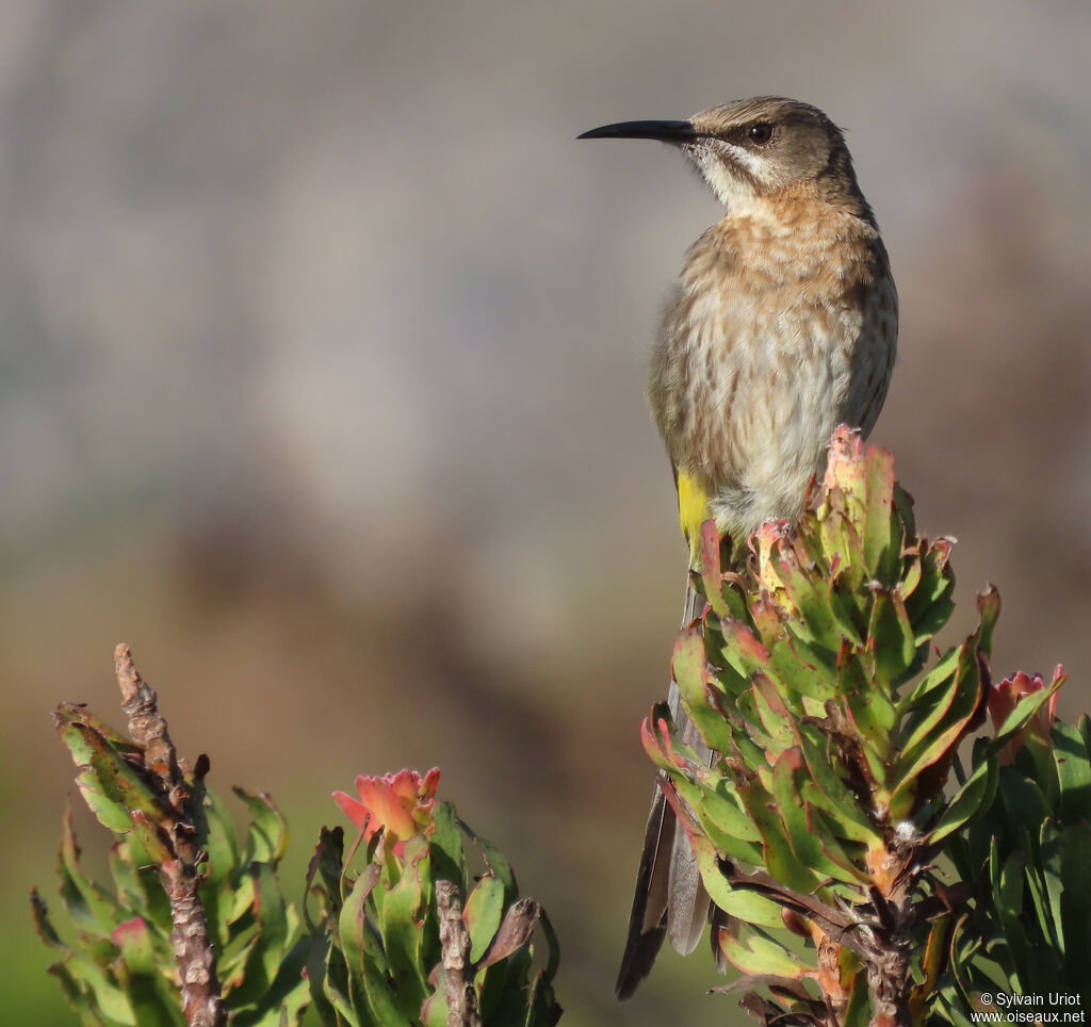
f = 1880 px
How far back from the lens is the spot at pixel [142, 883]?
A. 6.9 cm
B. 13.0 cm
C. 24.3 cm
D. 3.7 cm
C.
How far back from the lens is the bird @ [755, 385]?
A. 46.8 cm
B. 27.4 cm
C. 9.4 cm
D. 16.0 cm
A.
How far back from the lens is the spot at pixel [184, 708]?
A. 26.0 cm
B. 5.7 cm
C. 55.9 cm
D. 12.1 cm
C.
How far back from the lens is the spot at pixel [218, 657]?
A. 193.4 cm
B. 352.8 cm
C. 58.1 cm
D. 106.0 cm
C.
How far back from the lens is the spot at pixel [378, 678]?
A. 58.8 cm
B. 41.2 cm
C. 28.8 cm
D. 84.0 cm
A.
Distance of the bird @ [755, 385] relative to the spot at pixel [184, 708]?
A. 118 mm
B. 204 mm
B.
